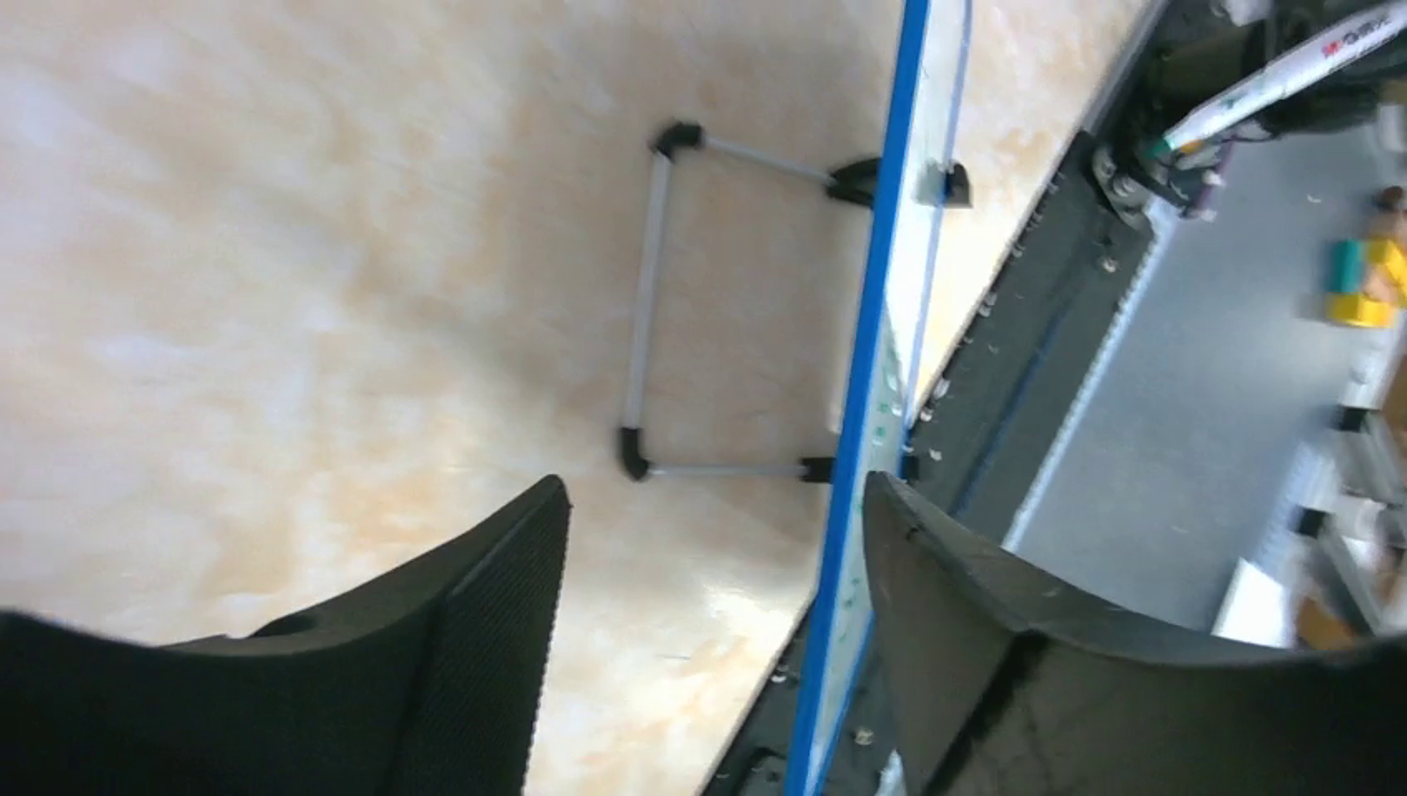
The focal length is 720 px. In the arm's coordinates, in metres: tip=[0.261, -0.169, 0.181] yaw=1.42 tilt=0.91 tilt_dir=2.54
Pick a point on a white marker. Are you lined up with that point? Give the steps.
White marker: at (1273, 83)
Where the gripper would land if it went straight down: (518, 418)
Error right in the picture ≈ 0.162 m
Error up in the picture ≈ 0.103 m
Picture right, in the arm's axes = (cos(yaw), sin(yaw)) = (cos(1.42), sin(1.42)) = (0.150, 0.989)
Picture up, in the arm's axes = (-sin(yaw), cos(yaw)) = (-0.989, 0.150)
Move = error right × picture right + error up × picture up = 0.162 × (0.150, 0.989) + 0.103 × (-0.989, 0.150) = (-0.078, 0.176) m
New position = tip + move = (0.261, -0.169) + (-0.078, 0.176) = (0.183, 0.007) m
Length of the move = √((-0.078)² + 0.176²) = 0.193 m
Lined up (within 0.02 m)? 0.193 ≥ 0.02, so no
